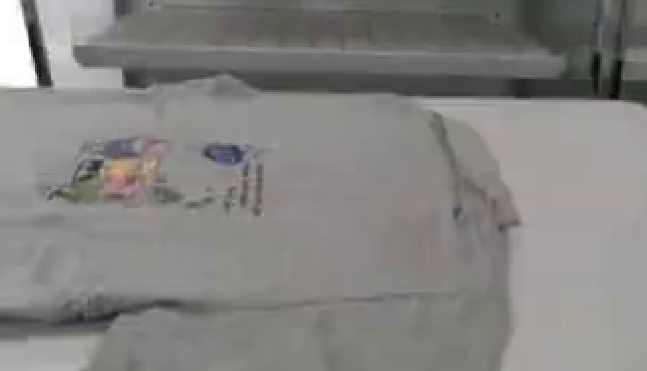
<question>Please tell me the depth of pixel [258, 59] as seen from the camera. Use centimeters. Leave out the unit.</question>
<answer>124.5</answer>
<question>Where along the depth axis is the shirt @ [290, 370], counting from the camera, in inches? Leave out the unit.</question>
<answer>11.2</answer>
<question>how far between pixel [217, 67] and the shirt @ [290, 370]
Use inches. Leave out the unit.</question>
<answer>40.3</answer>
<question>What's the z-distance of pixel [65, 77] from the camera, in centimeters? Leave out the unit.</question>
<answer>129.1</answer>
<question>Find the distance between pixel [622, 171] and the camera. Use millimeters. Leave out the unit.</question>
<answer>518</answer>
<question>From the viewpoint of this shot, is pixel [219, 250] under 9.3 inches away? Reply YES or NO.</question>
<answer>NO.</answer>
